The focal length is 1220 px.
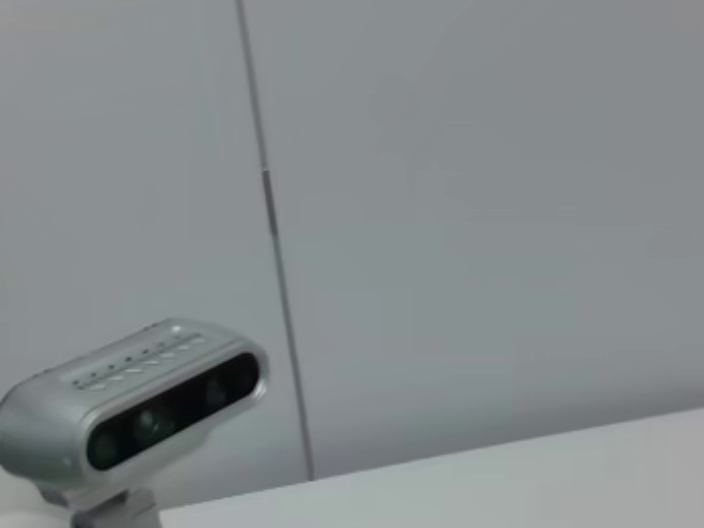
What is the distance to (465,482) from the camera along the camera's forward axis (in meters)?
0.796

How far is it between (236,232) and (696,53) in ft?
1.096

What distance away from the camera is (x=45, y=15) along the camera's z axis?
0.778 metres

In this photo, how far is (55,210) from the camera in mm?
803

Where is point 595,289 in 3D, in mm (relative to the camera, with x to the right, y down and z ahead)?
(170, 18, 864)

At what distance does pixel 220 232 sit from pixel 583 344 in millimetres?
268

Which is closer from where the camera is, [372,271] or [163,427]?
[163,427]

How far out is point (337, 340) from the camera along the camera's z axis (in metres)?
0.846

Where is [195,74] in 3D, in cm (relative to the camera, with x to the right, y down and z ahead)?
(-10.2, -12.4, 79.7)

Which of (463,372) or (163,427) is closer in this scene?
(163,427)

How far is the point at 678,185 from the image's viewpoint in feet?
2.809

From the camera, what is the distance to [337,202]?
0.827 m

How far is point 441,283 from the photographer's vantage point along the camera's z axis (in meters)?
0.848

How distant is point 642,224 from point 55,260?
40.1 cm

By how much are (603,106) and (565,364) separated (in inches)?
7.17

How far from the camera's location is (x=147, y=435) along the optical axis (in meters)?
0.409

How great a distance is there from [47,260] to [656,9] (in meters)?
0.439

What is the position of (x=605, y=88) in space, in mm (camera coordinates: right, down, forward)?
(172, -119, 836)

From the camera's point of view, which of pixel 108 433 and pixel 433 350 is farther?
pixel 433 350

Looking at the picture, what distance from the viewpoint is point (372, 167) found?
82.6 centimetres

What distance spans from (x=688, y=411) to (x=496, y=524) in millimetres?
217
